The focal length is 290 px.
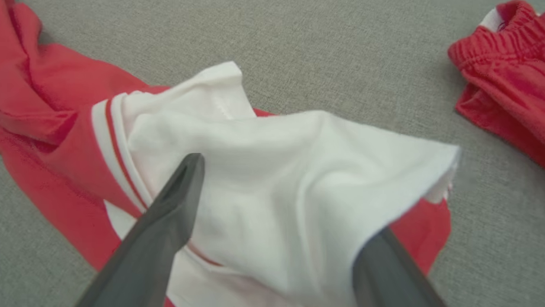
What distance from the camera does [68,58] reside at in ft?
0.551

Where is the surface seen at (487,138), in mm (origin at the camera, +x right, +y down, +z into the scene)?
(120, -8, 170)

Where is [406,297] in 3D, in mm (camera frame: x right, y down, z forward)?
(27, 29, 63)

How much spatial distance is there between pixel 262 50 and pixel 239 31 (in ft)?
0.097

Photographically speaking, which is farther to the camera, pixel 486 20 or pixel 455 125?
pixel 486 20

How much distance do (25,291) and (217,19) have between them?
8.73 inches

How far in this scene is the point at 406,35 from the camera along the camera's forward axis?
217 millimetres

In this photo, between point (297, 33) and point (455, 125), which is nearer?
point (455, 125)

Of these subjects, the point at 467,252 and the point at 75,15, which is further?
the point at 75,15

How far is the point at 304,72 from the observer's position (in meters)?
0.198

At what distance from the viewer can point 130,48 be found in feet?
0.715

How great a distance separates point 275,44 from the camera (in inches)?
8.35

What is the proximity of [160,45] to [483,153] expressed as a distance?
22.3cm

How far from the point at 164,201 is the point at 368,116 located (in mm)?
136

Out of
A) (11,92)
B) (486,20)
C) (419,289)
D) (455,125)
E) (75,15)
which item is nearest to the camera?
(419,289)

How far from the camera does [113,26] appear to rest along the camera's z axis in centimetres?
23.4

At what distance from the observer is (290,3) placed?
23.8 cm

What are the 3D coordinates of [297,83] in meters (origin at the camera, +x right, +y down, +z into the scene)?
(0.017, -0.046, 0.192)

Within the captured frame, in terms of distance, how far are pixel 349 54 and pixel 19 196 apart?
236 mm

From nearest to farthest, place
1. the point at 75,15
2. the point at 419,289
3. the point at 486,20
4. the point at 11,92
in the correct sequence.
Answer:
the point at 419,289 → the point at 11,92 → the point at 486,20 → the point at 75,15

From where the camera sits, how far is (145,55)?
212 mm

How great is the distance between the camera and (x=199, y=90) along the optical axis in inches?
5.02
